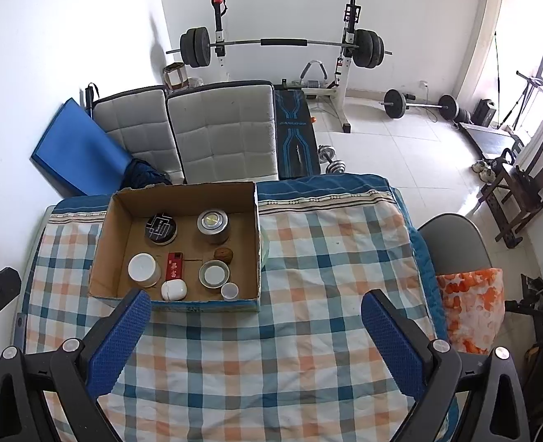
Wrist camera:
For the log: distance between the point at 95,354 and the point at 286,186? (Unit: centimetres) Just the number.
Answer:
61.9
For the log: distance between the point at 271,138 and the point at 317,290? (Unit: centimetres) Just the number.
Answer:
65.2
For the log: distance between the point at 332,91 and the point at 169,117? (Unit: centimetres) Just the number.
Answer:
181.5
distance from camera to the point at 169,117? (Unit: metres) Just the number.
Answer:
0.827
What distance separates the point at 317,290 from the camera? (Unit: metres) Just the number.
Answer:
0.521
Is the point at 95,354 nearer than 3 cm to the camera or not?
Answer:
No.
